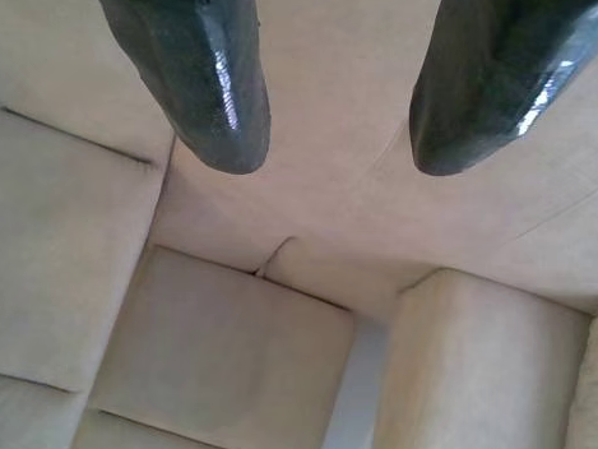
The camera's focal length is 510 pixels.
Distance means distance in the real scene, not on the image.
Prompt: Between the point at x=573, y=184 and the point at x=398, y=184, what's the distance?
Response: 25.0 centimetres.

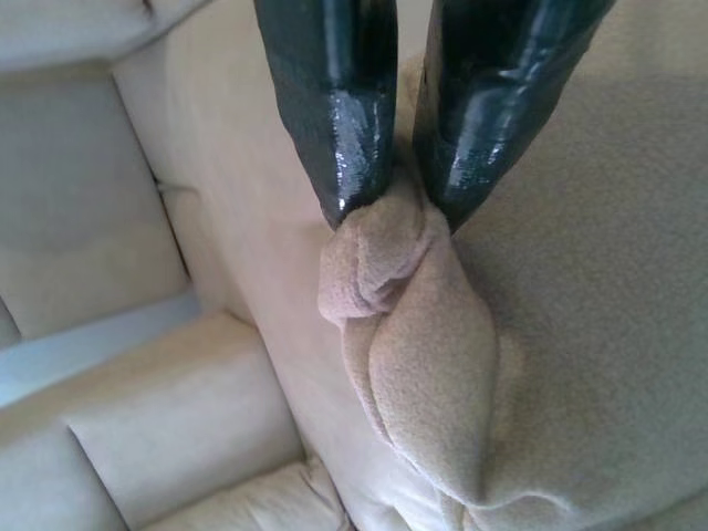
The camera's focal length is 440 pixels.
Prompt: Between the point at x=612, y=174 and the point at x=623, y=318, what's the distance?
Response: 3.3 centimetres.

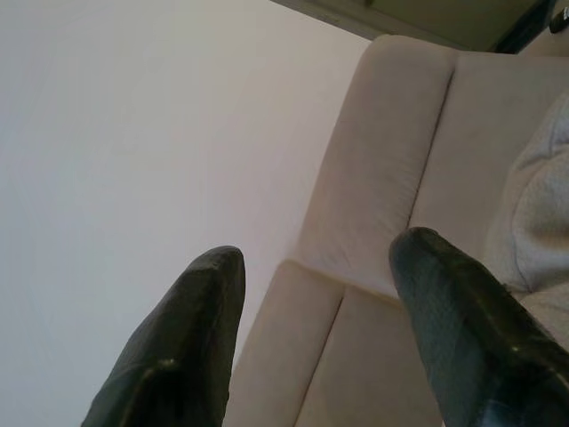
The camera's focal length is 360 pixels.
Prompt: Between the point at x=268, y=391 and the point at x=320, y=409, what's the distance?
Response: 13.3 centimetres.

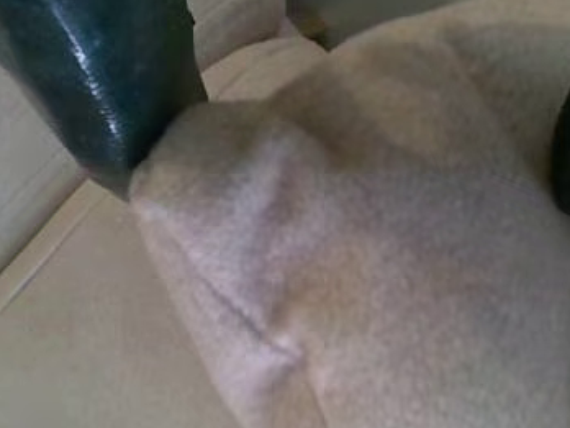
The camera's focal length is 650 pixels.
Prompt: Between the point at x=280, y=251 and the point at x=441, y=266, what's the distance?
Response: 2.1 centimetres.

